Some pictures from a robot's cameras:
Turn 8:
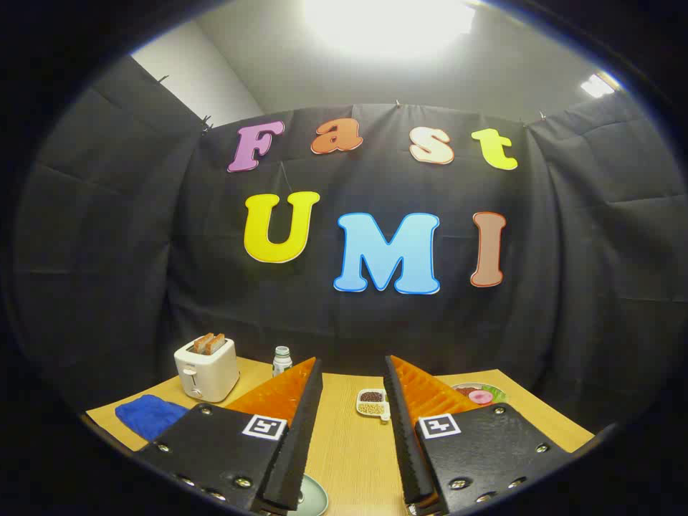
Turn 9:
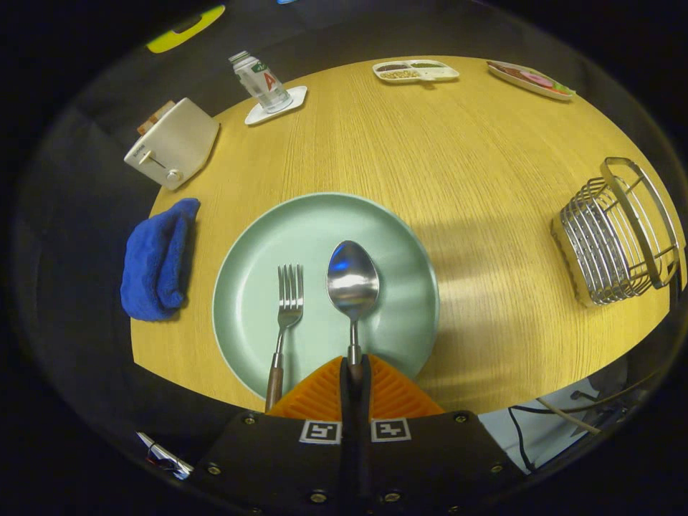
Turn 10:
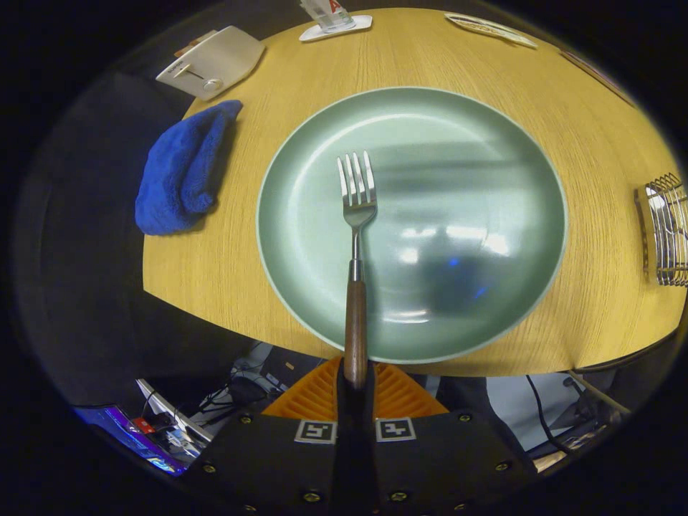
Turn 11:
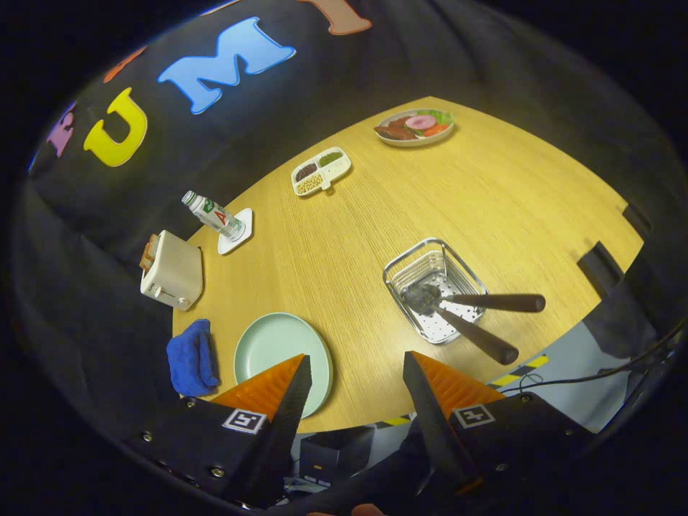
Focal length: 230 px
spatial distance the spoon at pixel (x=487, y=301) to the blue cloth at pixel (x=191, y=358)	48.9 cm
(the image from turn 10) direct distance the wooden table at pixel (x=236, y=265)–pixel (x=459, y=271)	19.0 cm
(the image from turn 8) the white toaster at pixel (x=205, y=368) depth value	41.3 cm
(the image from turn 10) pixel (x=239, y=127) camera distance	23.1 cm
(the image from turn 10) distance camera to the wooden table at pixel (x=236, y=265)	21.0 cm
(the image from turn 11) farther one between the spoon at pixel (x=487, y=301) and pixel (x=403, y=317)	pixel (x=403, y=317)
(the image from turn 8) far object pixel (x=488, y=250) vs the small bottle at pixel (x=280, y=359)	pixel (x=488, y=250)
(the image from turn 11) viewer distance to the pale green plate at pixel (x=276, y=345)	34.1 cm
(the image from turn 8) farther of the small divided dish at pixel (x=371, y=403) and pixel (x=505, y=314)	pixel (x=505, y=314)
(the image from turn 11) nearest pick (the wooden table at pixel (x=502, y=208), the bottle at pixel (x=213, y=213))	the wooden table
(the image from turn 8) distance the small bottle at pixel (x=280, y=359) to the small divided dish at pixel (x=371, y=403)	27.8 cm
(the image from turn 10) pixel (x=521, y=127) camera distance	8.7 cm
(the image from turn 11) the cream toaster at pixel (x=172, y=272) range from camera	46.3 cm
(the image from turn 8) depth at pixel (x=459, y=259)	67.6 cm
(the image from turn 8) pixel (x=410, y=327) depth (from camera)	69.8 cm
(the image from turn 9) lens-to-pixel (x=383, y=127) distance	25.1 cm
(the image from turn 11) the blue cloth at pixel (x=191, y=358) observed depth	34.8 cm
